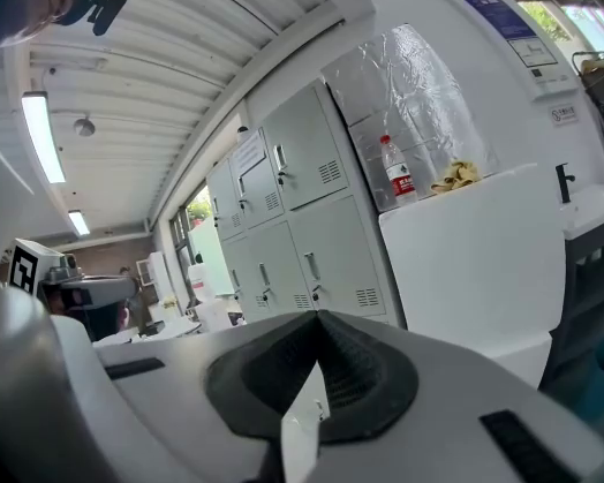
the spot at (188, 217) range from camera	3.24 m
the spot at (182, 140) camera distance	1.85 m
the spot at (272, 88) z distance from camera	1.15 m
range offset the spot at (212, 156) behind the spot at (429, 78)	1.61 m
dist the spot at (272, 88) to the spot at (182, 140)	1.49 m
the spot at (374, 263) depth value	0.53 m
